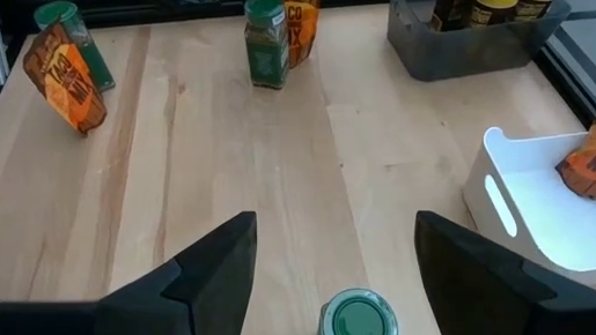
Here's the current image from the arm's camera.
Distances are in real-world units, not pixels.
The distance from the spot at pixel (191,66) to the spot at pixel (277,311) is 14 inches.
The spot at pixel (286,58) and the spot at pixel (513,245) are 13 inches apart.
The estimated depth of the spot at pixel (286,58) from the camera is 18 inches.
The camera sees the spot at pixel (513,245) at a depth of 12 inches.
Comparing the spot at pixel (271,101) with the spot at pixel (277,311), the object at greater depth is the spot at pixel (271,101).
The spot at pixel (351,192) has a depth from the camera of 16 inches.
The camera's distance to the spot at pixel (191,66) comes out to 20 inches.
